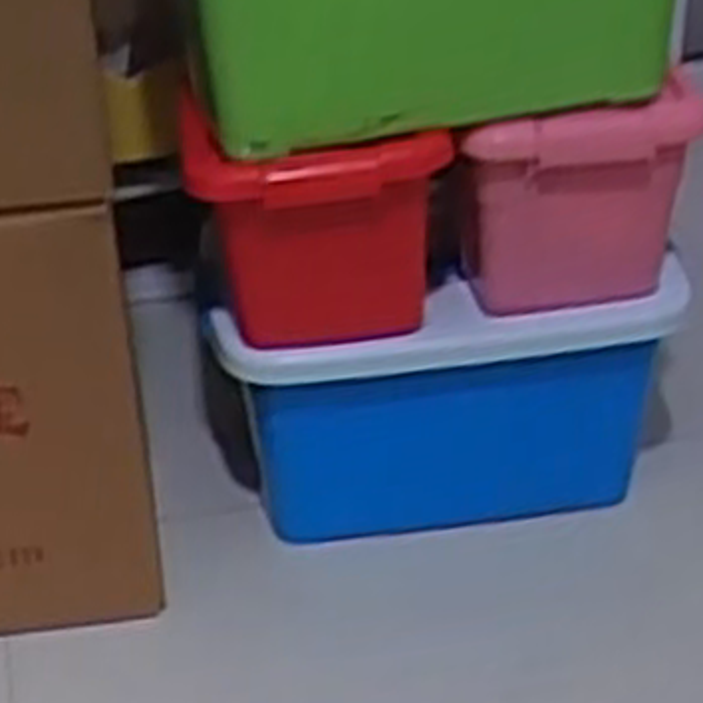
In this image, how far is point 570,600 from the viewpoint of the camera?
1.48 meters

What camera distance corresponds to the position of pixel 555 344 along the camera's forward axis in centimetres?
133.8

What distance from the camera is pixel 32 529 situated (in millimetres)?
1263

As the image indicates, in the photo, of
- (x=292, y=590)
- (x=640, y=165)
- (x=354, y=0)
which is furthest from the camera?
(x=292, y=590)

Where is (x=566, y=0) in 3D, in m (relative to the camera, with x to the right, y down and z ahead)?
(0.162, -0.265, 1.237)

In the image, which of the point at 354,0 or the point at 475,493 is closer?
the point at 354,0

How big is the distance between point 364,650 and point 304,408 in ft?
0.83

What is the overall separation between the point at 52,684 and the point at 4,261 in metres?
0.42

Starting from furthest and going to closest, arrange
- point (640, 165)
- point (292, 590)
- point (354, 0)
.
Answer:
1. point (292, 590)
2. point (640, 165)
3. point (354, 0)

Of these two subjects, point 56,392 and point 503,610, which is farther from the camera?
point 503,610

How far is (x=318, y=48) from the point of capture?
1144mm

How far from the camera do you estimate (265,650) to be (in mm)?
1387

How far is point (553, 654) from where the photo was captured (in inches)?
58.10

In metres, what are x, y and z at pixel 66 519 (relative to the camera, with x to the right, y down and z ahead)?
(-0.235, 0.138, 1.273)

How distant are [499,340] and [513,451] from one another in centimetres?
13.6

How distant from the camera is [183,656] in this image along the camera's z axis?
1.36m

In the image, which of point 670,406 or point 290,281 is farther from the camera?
point 670,406

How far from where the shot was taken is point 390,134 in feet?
3.95

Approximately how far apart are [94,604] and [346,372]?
29.6 cm

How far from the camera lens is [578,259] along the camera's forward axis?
129.0 centimetres

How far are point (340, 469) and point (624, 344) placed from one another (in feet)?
0.87

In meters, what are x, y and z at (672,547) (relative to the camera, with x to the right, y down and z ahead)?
(0.305, 0.187, 1.515)

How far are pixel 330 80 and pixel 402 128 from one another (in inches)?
2.82
